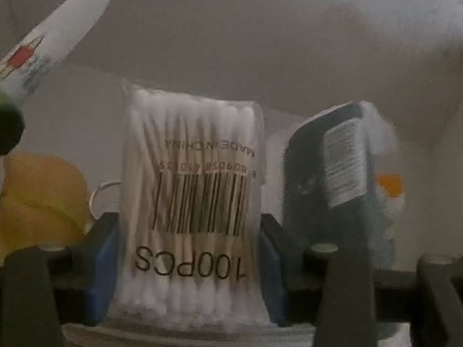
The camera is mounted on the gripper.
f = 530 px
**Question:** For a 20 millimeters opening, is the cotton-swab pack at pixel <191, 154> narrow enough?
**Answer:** No

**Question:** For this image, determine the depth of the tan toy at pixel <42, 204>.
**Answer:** Looks like 22.2 centimeters.

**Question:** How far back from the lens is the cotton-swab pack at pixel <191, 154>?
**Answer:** 14.2 centimeters.

